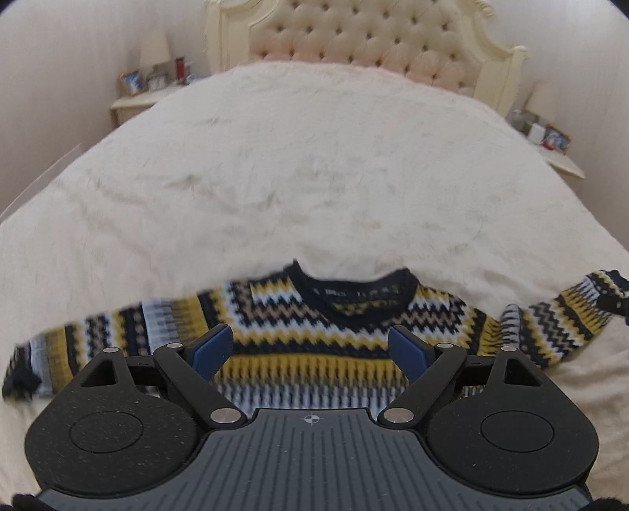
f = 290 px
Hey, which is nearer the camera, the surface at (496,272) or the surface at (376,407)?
surface at (376,407)
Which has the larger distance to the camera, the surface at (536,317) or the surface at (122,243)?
surface at (122,243)
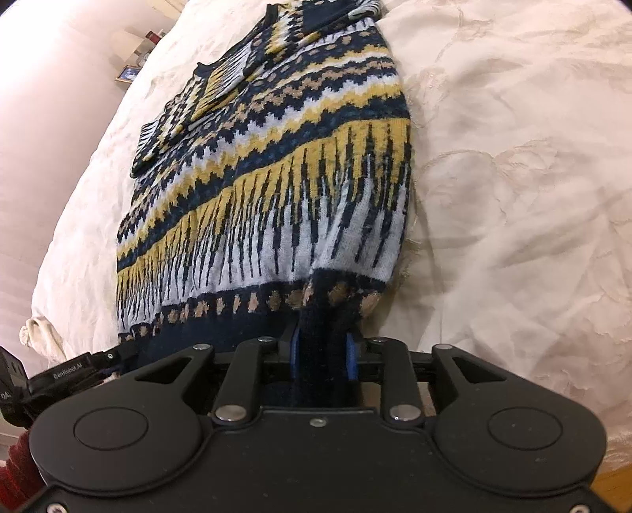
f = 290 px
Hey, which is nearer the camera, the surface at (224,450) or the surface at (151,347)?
surface at (224,450)
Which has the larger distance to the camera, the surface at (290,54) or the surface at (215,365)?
surface at (290,54)
